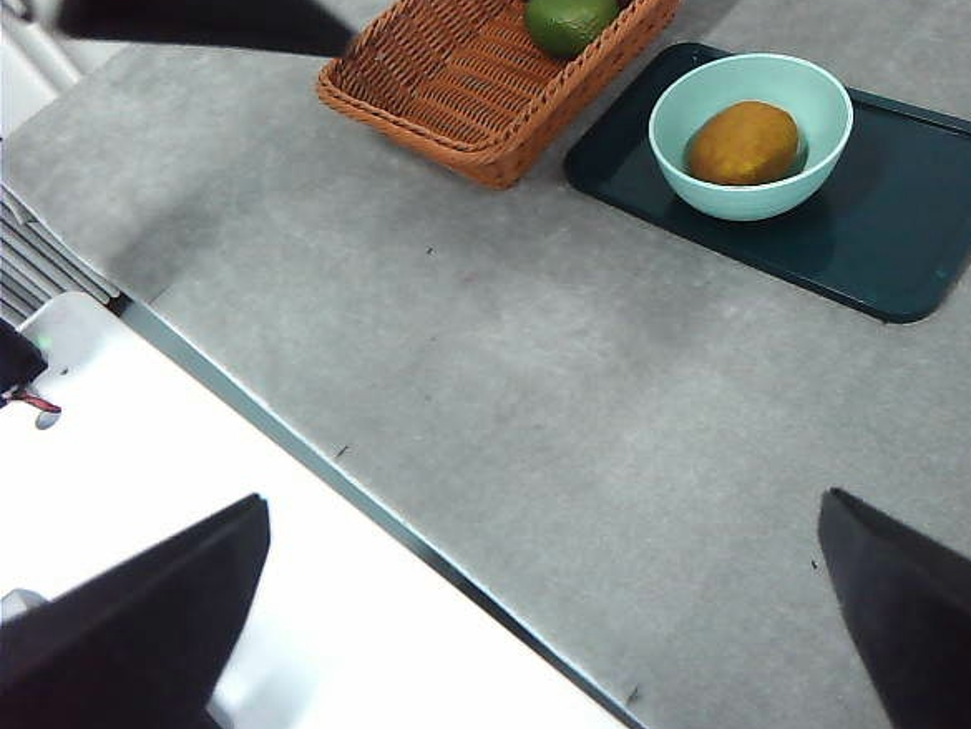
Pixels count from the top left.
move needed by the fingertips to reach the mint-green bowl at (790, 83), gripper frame Roughly 159 mm to the right, 48 mm up and 407 mm forward.
